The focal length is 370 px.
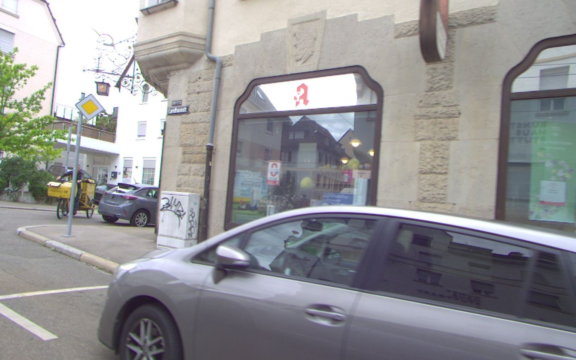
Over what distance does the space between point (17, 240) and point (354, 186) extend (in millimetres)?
6741

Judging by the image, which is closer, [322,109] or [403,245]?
[403,245]

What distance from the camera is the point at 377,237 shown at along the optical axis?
2165mm

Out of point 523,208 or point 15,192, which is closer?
point 523,208

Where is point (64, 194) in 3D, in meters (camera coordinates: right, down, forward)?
(-6.88, 0.45, 11.62)

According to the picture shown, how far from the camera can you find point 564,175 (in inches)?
182

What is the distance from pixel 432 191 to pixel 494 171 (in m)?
0.82

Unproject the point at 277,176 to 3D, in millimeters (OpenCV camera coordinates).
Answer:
(-190, -50, 6714)

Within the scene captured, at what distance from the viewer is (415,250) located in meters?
3.15

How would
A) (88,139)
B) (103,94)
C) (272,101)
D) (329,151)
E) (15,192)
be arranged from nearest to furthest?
(272,101) < (103,94) < (329,151) < (15,192) < (88,139)

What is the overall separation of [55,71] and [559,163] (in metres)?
39.2

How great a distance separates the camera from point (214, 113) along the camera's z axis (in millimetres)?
7423

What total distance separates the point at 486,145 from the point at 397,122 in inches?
49.7

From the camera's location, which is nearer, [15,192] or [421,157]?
[421,157]

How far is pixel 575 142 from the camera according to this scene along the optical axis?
4654 mm

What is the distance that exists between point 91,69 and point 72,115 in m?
30.6

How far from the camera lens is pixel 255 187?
735 cm

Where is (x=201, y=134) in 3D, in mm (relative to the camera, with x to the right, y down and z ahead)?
(-1762, -893, 7707)

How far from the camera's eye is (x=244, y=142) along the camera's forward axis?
7637 millimetres

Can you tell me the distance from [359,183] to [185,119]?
414 cm

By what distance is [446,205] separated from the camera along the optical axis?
5.08 meters

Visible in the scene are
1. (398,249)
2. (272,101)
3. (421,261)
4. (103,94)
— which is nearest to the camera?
(398,249)

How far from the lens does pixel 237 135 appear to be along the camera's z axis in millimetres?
7255
